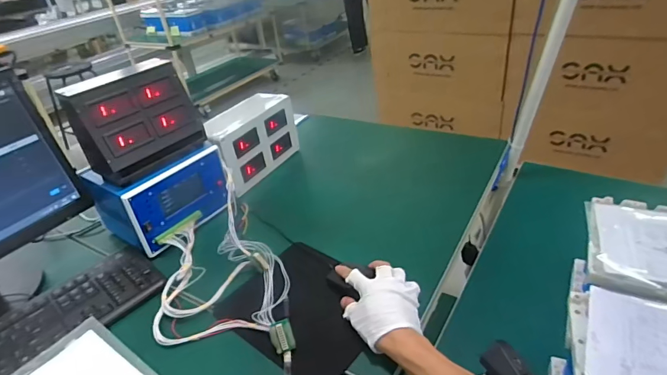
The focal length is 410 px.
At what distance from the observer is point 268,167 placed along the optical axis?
3.171 ft

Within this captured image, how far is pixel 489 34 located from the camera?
1747mm

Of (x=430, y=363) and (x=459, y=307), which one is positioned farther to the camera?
(x=459, y=307)

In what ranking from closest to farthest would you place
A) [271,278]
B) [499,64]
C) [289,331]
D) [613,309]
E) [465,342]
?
[613,309]
[289,331]
[271,278]
[465,342]
[499,64]

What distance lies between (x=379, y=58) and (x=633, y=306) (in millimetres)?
1847

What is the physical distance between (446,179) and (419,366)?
27.98 inches

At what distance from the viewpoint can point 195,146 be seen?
0.796 meters

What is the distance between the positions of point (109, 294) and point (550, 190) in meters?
0.961

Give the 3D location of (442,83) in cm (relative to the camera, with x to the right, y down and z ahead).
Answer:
(53.4, -51.1, 200.5)

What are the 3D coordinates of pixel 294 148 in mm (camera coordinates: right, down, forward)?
(-99, -99, 1030)

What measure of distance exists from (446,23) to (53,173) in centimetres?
166.4

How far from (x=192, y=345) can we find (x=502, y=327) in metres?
0.521

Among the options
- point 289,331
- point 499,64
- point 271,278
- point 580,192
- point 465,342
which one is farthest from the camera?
point 499,64

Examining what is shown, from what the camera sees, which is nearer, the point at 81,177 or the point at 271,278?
the point at 271,278

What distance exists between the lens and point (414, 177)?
3.945 feet

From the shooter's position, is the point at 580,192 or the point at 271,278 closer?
the point at 271,278

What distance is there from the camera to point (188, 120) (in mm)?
774

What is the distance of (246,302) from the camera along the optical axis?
65.1cm

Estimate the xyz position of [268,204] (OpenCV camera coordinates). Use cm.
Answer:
(-15.7, 4.1, 98.5)

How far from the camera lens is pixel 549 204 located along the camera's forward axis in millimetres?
1000

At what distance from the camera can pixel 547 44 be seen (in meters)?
0.772

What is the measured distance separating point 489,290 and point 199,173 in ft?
1.956

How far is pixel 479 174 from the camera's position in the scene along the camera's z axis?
1022 millimetres
